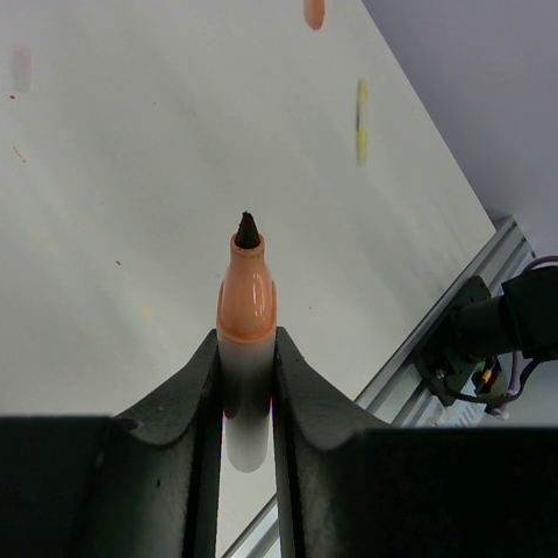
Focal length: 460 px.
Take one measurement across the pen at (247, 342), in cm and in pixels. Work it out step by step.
True span ≈ 1.3 cm
Edge pixels: (219, 342), (273, 342)
Span in pixels = 273 - 219 = 54 px
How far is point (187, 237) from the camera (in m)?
0.365
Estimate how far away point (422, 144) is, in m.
0.636
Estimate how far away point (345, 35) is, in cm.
60.9
